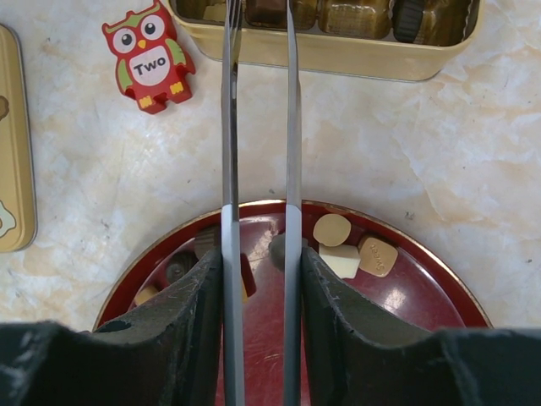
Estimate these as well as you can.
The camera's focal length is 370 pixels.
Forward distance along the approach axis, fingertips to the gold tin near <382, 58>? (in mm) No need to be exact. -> 133
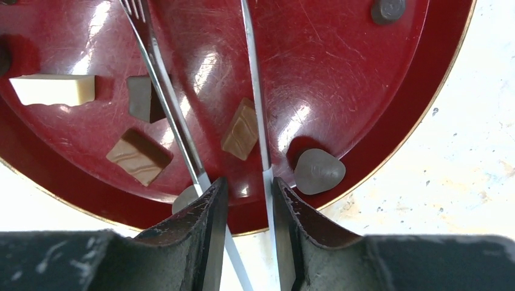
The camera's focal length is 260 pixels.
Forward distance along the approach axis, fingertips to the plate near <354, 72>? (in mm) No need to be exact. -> 68
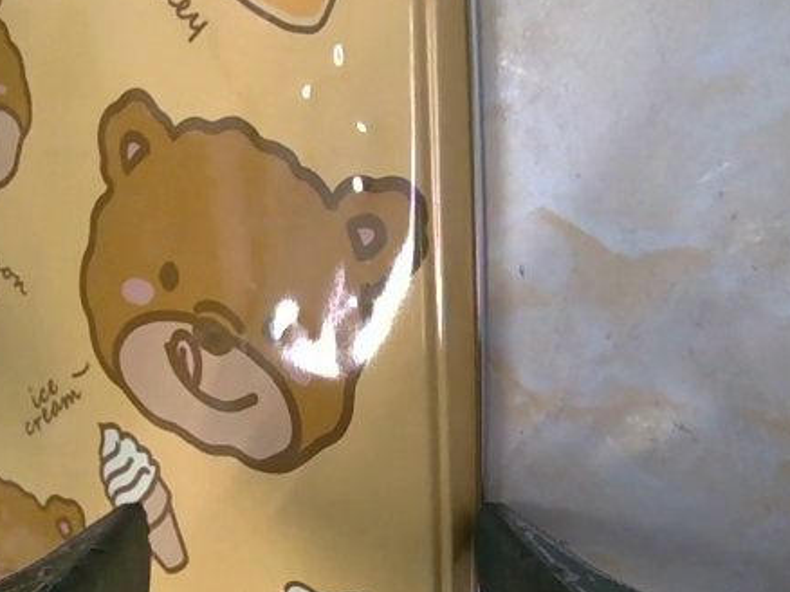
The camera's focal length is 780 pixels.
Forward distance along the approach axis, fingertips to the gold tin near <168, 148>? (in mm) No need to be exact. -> 65
